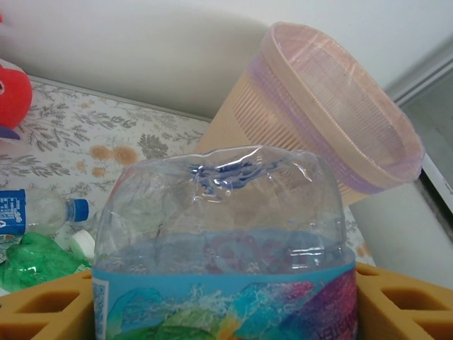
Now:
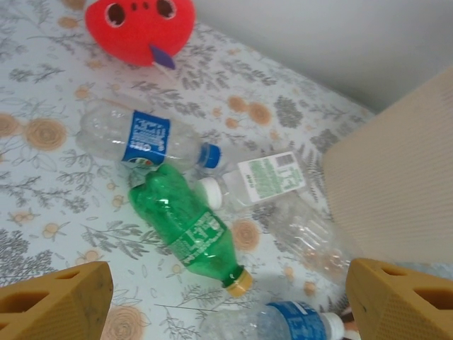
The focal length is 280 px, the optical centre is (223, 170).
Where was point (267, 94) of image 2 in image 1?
[129, 136]
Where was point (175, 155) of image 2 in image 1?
[38, 221]
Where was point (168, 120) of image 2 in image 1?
[23, 190]
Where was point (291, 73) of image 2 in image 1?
[149, 111]
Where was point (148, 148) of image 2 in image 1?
[3, 223]
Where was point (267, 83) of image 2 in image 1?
[127, 126]
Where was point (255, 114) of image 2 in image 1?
[120, 157]
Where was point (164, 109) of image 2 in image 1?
[21, 177]
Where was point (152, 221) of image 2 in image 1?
hidden
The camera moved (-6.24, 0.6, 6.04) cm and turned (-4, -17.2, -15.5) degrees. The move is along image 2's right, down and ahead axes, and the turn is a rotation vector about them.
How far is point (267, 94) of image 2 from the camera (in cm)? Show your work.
In image 1: (129, 136)
Lens distortion: small
Corrected for the turn = (129, 136) rotated by (4, 17.2, 15.5) degrees = (229, 106)
Shift in x = 229 - 267 = -38 px
Pixels from centre = 229 - 223 = 6 px
Depth = (focal length * move right - pixels from centre * move ahead) / shift = (280 * (-6.24) - 6 * 6.04) / (-38) = (-1747.2 - 36.24) / (-38) = -1783.44 / (-38) = 46.9 cm
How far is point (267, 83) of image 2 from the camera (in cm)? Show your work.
In image 1: (127, 126)
Lens distortion: small
Corrected for the turn = (127, 126) rotated by (4, 17.2, 15.5) degrees = (230, 96)
Shift in x = 230 - 267 = -37 px
Pixels from centre = 230 - 223 = 7 px
Depth = (focal length * move right - pixels from centre * move ahead) / shift = (280 * (-6.24) - 7 * 6.04) / (-37) = (-1747.2 - 42.28) / (-37) = -1789.48 / (-37) = 48.4 cm
